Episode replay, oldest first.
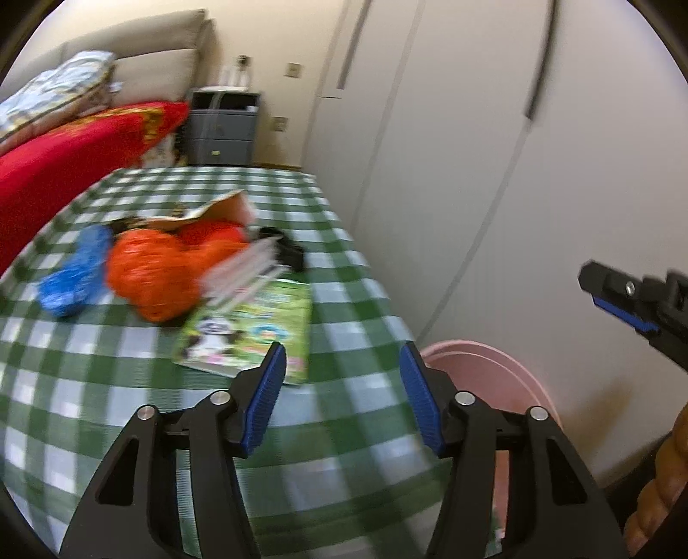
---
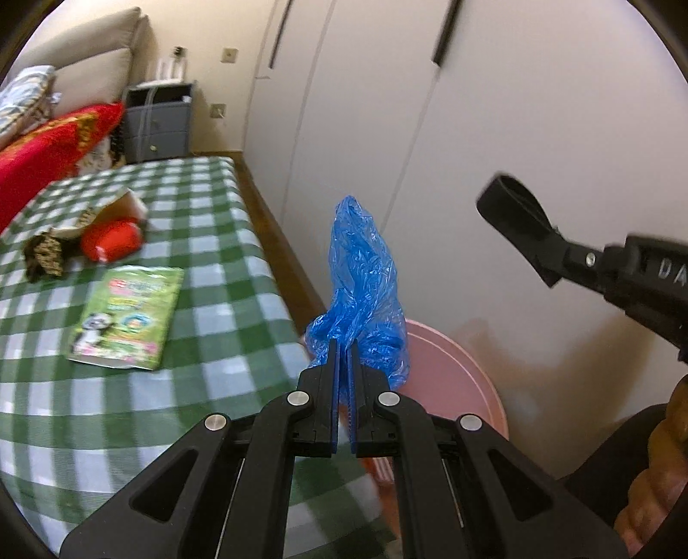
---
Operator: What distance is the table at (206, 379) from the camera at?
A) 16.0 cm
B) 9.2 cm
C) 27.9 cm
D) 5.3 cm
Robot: A)
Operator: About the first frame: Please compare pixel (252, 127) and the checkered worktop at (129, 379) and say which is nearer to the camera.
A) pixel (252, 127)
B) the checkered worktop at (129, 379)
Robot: B)
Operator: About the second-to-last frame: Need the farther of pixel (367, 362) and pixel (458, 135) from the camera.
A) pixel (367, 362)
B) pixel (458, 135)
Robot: B)
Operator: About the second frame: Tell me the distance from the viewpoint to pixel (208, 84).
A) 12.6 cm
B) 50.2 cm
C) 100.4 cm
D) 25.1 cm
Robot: C)
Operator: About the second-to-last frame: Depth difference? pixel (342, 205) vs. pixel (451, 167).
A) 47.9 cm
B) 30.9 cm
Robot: A)
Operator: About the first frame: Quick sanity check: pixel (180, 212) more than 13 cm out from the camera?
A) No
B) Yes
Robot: B)
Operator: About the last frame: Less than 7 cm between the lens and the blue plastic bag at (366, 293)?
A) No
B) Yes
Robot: A)
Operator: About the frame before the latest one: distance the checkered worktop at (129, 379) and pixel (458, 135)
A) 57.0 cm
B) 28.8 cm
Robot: A)
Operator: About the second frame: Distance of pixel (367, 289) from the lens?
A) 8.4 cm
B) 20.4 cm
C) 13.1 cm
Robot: C)
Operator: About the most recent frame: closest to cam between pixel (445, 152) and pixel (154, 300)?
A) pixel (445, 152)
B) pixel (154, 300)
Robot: B)
